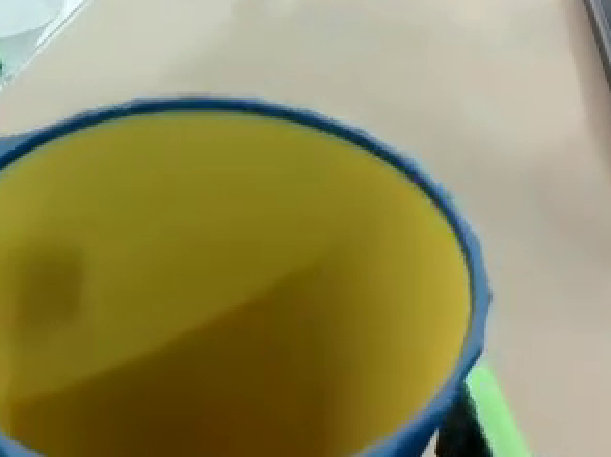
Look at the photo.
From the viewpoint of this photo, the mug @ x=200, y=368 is 16 centimeters away.
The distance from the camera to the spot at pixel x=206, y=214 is 14 centimeters.
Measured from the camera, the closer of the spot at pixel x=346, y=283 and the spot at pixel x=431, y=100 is the spot at pixel x=346, y=283.
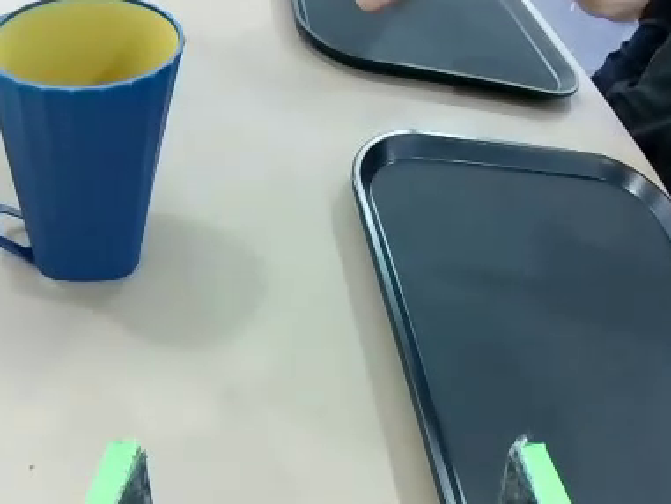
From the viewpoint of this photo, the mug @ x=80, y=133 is 22 centimeters away.
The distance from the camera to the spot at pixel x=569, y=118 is 52 centimeters.
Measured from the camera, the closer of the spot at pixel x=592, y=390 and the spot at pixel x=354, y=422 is the spot at pixel x=354, y=422.
